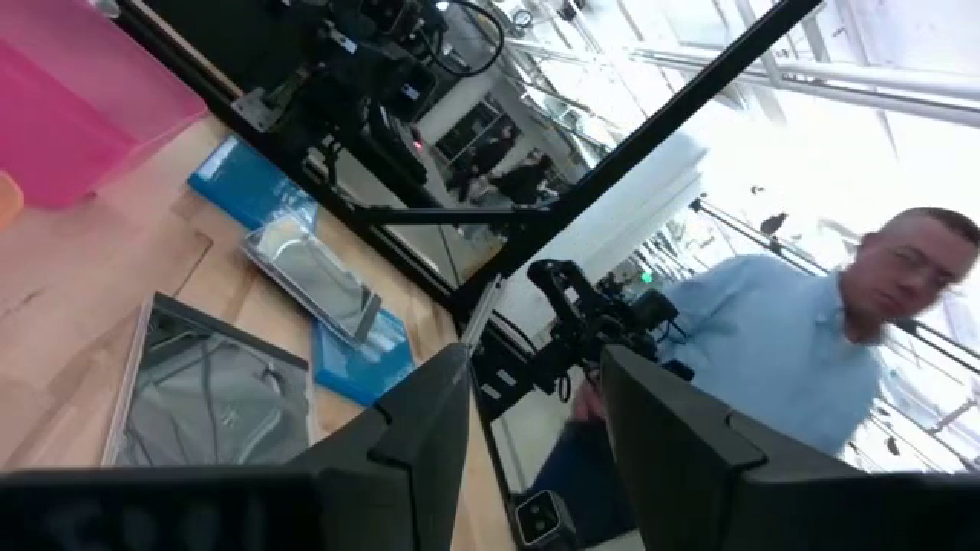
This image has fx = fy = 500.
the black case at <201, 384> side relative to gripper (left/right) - Left.
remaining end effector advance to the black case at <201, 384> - 185 mm.
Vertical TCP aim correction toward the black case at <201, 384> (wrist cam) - Down.
